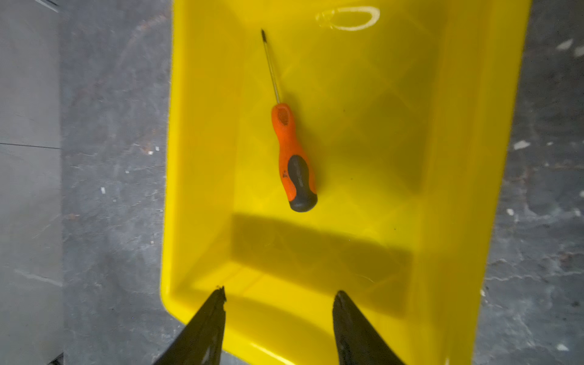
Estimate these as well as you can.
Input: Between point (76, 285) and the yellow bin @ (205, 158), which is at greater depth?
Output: point (76, 285)
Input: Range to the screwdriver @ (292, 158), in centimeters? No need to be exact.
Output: 16 cm
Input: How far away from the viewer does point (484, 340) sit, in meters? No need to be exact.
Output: 0.13 m
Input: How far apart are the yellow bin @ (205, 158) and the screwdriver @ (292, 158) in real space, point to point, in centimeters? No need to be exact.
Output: 7 cm
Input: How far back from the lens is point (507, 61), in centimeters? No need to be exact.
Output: 7 cm
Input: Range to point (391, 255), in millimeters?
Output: 152 mm
